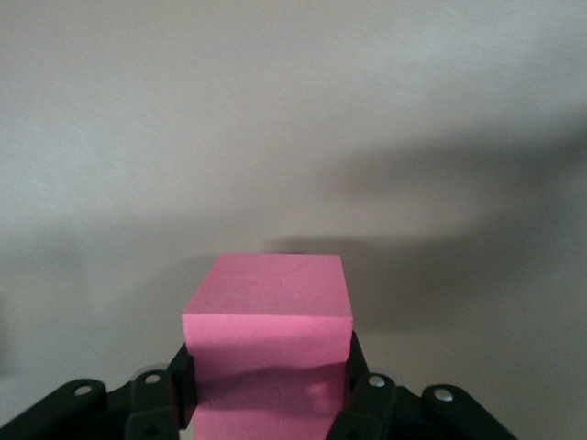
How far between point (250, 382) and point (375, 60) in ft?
0.589

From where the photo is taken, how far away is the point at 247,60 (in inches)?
7.93

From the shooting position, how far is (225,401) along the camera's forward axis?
0.434 ft

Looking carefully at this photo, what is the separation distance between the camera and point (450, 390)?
0.105 m

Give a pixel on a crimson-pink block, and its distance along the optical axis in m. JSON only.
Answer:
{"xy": [268, 293], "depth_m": 0.138}

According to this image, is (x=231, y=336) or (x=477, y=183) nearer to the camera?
(x=231, y=336)

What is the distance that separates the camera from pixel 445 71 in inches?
8.02

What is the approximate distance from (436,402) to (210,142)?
0.567 ft

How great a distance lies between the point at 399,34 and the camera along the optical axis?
0.200m

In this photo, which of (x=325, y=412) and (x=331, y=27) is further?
(x=331, y=27)

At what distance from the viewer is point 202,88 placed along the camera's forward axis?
0.669 ft

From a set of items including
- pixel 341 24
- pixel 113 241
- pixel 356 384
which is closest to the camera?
pixel 356 384

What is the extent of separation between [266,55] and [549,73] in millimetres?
164

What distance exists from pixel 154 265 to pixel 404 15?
0.209m

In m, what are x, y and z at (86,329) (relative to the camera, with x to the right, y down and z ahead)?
(-0.137, 0.069, 0.230)

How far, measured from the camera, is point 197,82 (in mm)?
203

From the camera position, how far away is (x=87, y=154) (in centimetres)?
21.0

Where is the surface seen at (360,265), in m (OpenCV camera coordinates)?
(0.041, 0.026, 0.224)
